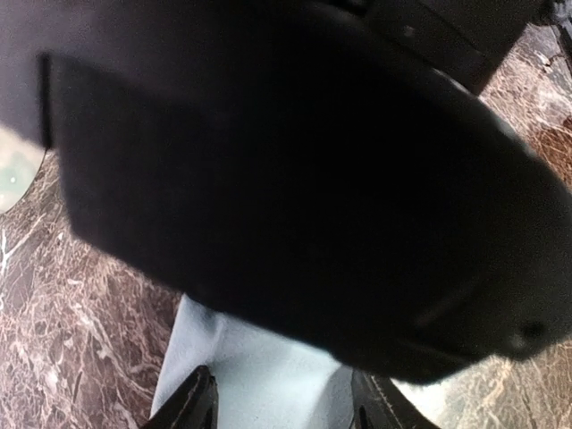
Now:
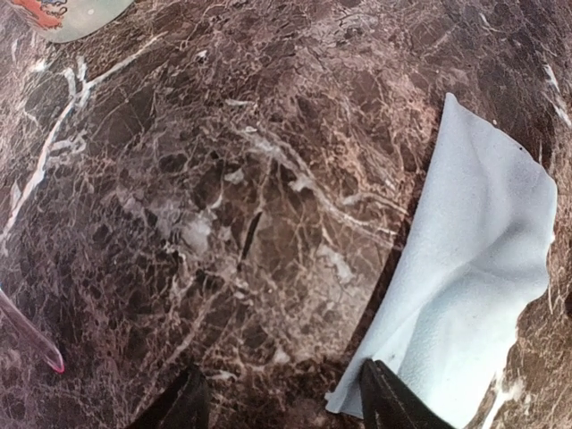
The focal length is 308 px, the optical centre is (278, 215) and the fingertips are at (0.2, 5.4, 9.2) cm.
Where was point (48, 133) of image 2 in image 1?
out of view
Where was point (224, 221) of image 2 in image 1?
[64, 374]
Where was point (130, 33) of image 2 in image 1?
[28, 212]
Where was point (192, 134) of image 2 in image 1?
[49, 307]
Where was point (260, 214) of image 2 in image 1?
[81, 373]
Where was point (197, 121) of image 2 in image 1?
[52, 296]
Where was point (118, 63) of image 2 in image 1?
[20, 241]
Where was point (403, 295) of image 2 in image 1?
out of view
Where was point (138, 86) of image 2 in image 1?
[27, 262]
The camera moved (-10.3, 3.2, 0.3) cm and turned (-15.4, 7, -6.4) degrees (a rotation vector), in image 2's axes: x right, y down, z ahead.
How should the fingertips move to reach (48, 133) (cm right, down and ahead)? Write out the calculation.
Match in image 1: out of view, so can't triangulate
Estimated depth ≈ 11.2 cm
Right of the camera ≈ -10.7 cm
Down from the camera ≈ -3.8 cm
From the fingertips = (right, down, depth) - fingertips = (-10.7, -3.8, 11.2) - (0.2, 5.4, 9.2) = (-10.9, -9.2, 2.0) cm
Between the fingers? no
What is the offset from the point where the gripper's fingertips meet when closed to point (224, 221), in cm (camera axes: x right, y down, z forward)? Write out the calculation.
Match in image 1: (64, 374)
Lens distortion: too large to triangulate
Estimated depth ≈ 10.6 cm
Right of the camera = (x - centre x) · depth / focal length = (224 - 278) · 10.6 / 308 = -1.9 cm
Down from the camera = (y - centre y) · depth / focal length = (221 - 215) · 10.6 / 308 = 0.2 cm
From the fingertips = (right, down, depth) - fingertips = (-1.9, 0.2, 10.6) - (0.2, 5.4, 9.2) = (-2.1, -5.2, 1.4) cm
Between the fingers? no
